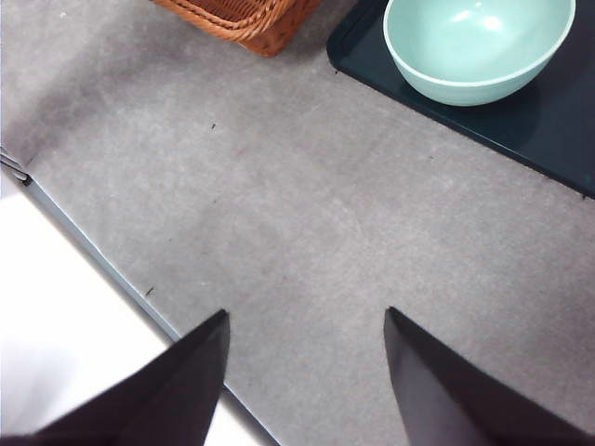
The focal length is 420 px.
In the real scene, point column 28, row 373 and point column 471, row 276 are separated by 36.4 centimeters, point to point.
The distance from point column 416, row 137 to point column 147, row 151 is 24.8 centimeters.
From the lens, point column 471, row 276 is about 28.2 centimeters away.
